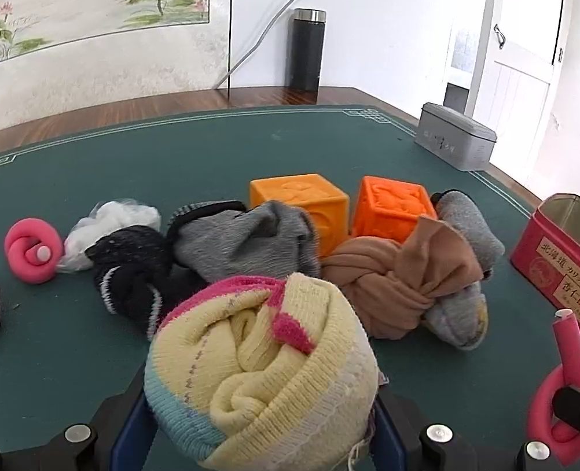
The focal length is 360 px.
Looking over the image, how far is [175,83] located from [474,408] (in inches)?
29.59

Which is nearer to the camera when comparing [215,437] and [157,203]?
[215,437]

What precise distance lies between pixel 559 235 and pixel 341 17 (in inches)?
28.30

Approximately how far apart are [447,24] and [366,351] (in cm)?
110.9

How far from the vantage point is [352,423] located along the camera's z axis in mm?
78

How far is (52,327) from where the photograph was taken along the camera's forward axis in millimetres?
191

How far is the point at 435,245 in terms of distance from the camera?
7.40 inches

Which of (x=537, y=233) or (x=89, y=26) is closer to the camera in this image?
(x=537, y=233)

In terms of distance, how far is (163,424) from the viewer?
0.078 meters

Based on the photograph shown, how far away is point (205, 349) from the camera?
0.280ft

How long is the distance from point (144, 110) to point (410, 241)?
1.803 ft

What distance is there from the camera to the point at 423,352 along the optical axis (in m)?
0.210

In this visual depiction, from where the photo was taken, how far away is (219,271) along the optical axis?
17.5 centimetres

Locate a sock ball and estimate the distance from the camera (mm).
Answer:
[260, 372], 80 mm

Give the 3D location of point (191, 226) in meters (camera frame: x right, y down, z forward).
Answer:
(-0.061, -0.006, 0.216)

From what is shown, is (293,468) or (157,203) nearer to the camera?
(293,468)

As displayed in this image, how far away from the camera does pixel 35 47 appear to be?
0.493 meters

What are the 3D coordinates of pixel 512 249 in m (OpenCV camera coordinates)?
(0.237, 0.009, 0.325)
